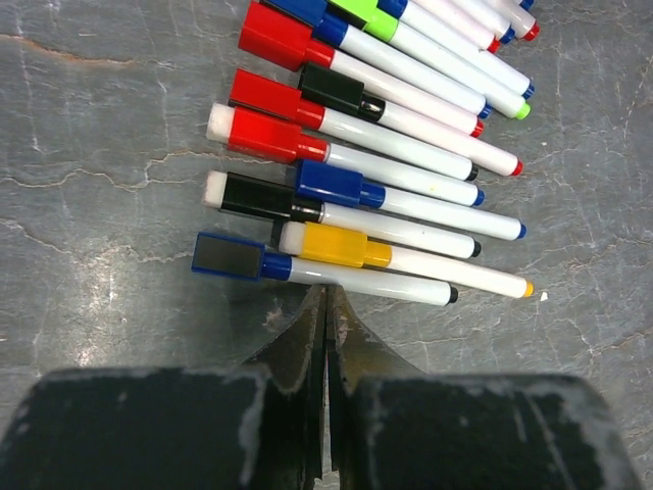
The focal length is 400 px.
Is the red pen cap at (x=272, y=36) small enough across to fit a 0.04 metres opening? Yes.
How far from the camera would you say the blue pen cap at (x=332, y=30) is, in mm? Around 148 millimetres.
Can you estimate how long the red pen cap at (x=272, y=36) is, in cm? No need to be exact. About 3 centimetres, I think.
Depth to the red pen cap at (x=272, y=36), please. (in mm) Approximately 140 millimetres.
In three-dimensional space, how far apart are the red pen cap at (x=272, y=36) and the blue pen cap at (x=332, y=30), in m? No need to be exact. About 0.02 metres, straight-line.
